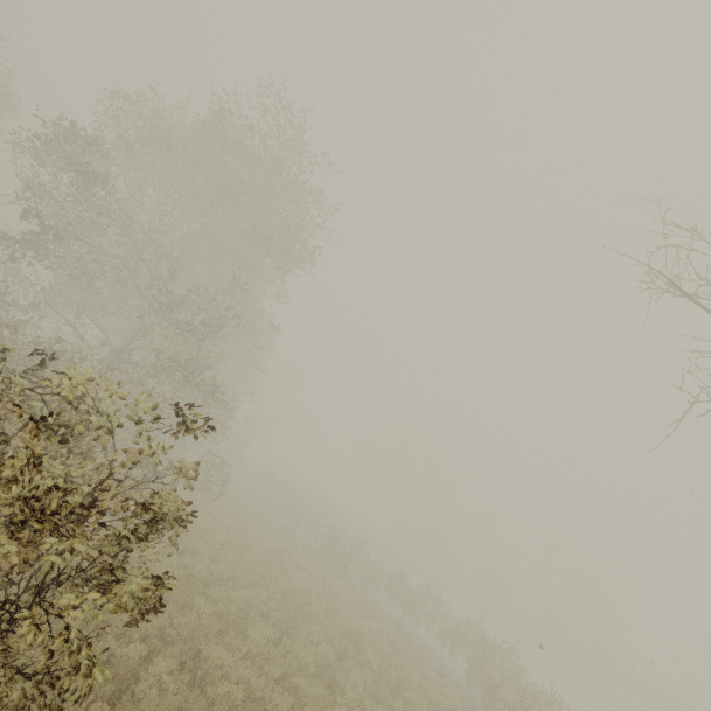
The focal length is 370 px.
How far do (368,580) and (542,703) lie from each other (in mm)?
8677

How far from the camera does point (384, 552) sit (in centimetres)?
3114

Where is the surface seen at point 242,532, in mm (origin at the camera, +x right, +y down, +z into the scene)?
(-4807, 7569, 15861)

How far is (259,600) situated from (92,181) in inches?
603

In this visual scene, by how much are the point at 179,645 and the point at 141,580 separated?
579 centimetres

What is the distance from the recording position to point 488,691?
12555mm

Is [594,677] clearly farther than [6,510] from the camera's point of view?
Yes

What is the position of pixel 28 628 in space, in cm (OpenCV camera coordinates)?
(-221, 185, 253)

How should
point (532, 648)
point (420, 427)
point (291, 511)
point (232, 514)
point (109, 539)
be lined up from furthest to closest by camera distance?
point (420, 427) → point (532, 648) → point (291, 511) → point (232, 514) → point (109, 539)

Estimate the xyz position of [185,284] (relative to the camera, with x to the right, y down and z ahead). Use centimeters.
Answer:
(-985, -409, 2169)

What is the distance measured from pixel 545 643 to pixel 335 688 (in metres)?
31.4

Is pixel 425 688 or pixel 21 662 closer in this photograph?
pixel 21 662

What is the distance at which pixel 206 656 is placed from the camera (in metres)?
7.22

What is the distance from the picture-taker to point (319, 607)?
1200 cm

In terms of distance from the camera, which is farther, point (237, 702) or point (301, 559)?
point (301, 559)

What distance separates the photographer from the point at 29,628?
2.54 m

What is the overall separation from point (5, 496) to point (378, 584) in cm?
2037

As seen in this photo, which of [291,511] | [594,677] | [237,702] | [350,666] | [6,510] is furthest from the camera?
[594,677]

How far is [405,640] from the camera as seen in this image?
50.0 feet

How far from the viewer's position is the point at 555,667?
89.6ft
